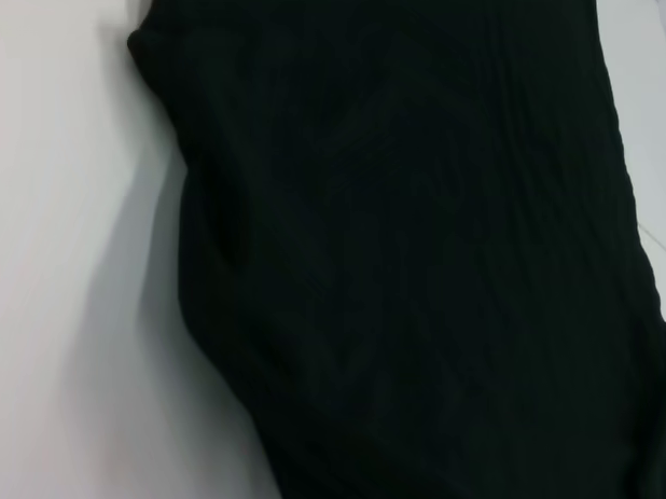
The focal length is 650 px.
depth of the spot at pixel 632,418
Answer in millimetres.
455mm.
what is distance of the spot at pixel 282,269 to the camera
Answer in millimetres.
235mm.
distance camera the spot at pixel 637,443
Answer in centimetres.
45.1cm.
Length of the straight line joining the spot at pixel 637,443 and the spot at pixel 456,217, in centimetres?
22.3cm.
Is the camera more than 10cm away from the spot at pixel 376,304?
Yes.
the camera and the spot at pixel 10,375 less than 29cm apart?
Yes.
